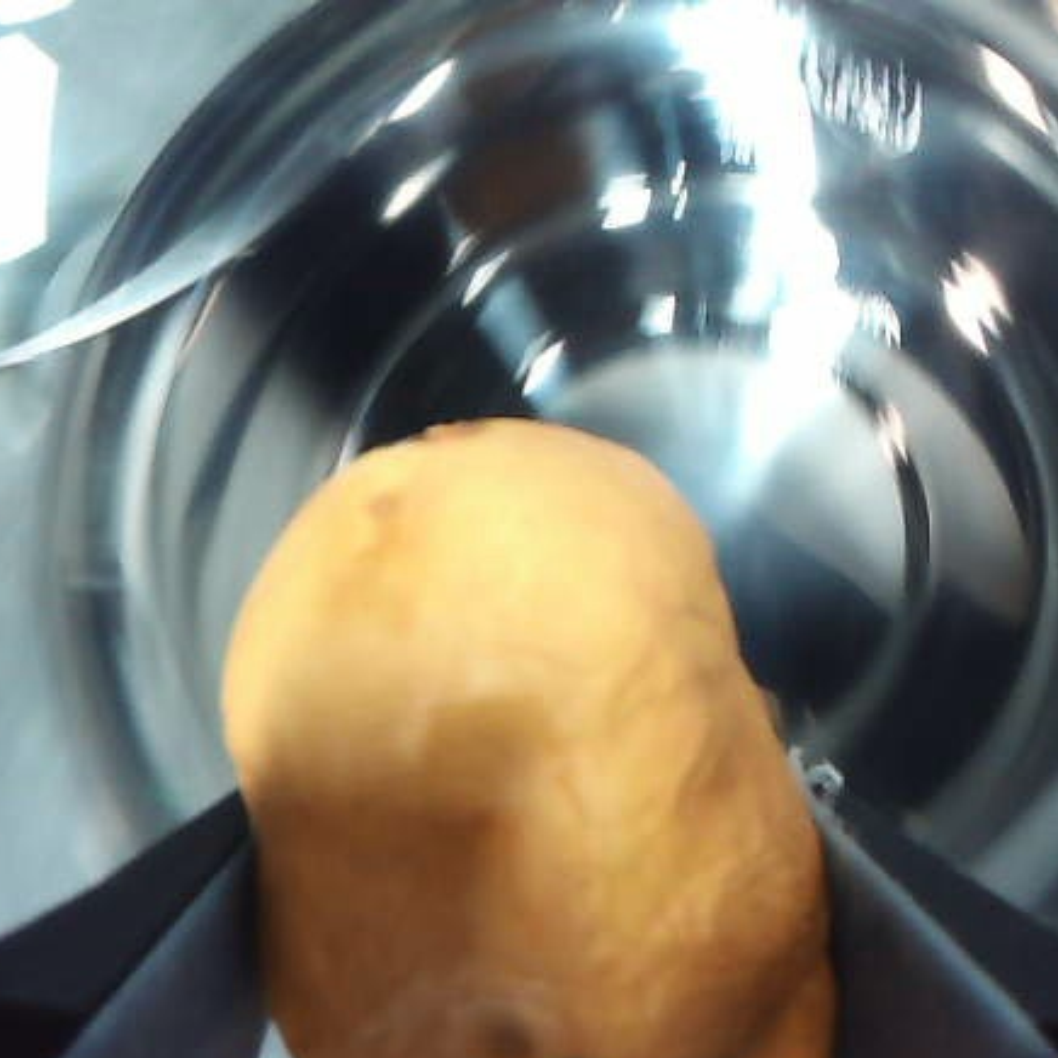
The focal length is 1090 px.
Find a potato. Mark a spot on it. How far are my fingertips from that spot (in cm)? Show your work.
Where the fingertips would meet: pixel (561, 790), depth ≈ 13.4 cm
Potato: pixel (539, 860), depth ≈ 8.8 cm
Ahead = object depth - fingertip depth = 8.8 - 13.4 = -4.6 cm
Right of the fingertips ≈ -0.2 cm
Down from the fingertips ≈ -0.3 cm
Distance = sqrt(ahead^2 + right^2 + down^2) = sqrt((-4.6)^2 + (-0.2)^2 + (-0.3)^2) = 4.6 cm
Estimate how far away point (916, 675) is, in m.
0.272
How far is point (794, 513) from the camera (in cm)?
28.9
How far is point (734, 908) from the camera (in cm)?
9.3
